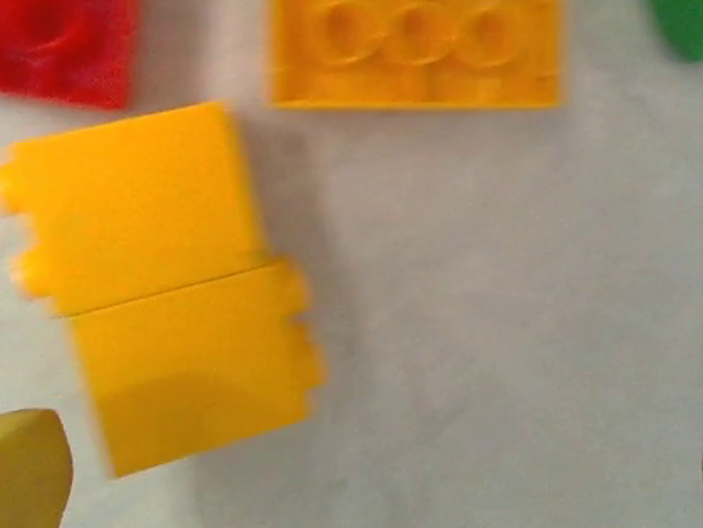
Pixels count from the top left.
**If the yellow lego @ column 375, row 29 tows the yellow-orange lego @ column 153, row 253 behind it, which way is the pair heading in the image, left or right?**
right

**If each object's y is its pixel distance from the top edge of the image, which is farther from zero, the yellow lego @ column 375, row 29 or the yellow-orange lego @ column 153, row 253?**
the yellow-orange lego

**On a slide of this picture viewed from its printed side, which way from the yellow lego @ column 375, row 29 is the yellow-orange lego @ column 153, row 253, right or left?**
left

